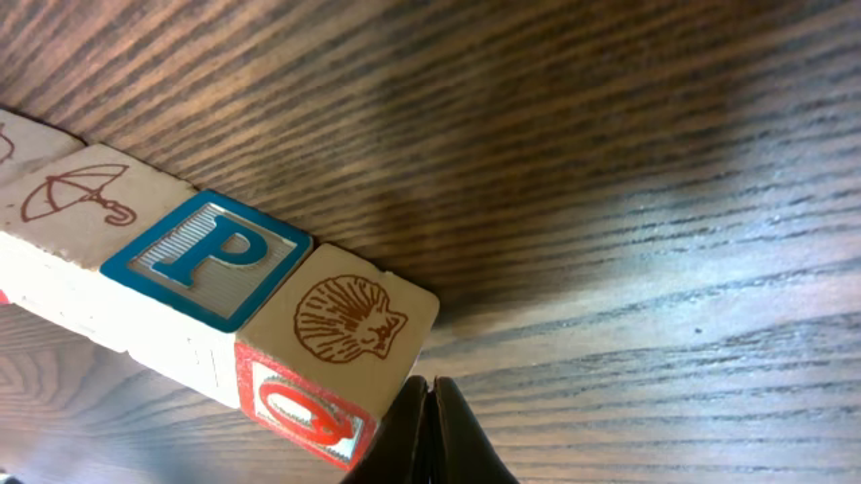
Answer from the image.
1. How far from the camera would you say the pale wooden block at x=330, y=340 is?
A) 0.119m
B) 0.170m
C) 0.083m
C)
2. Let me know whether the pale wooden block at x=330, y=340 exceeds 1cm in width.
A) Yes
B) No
A)
